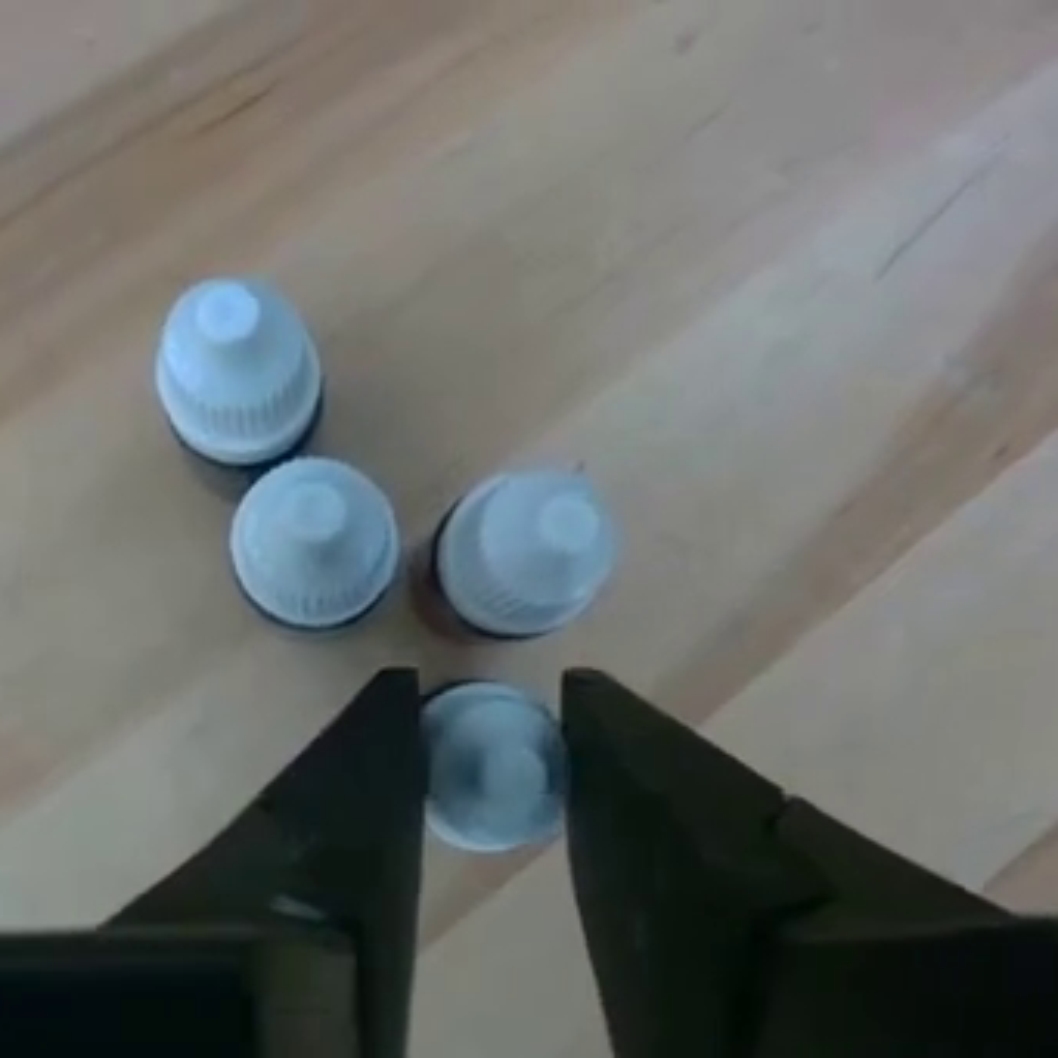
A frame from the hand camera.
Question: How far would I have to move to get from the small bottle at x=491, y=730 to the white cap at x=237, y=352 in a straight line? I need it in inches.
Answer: That's roughly 1.8 inches.

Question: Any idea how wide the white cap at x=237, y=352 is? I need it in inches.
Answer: My estimate is 0.7 inches.

